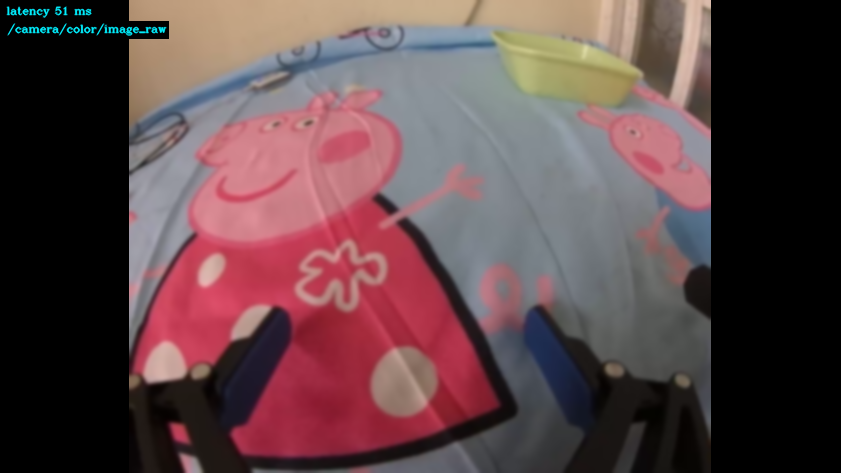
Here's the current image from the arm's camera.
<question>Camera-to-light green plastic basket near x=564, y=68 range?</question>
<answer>8.7 inches.</answer>
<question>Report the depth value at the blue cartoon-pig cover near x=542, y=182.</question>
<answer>6.5 inches.</answer>
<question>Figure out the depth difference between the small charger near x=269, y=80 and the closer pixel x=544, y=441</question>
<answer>11.2 inches.</answer>
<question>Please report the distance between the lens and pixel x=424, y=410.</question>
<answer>3.5 inches.</answer>
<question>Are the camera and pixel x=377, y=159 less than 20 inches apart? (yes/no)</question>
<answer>Yes.</answer>
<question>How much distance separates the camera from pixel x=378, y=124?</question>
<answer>8.8 inches.</answer>
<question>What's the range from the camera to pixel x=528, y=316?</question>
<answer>4.1 inches.</answer>
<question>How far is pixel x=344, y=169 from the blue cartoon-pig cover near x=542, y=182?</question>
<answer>5.1 inches.</answer>
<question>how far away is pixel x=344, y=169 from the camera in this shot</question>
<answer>7.2 inches.</answer>
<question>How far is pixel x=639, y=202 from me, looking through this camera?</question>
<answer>6.1 inches.</answer>
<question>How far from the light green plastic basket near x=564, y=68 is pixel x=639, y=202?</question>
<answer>6.2 inches.</answer>
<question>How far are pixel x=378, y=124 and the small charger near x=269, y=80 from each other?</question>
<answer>11.6 inches.</answer>
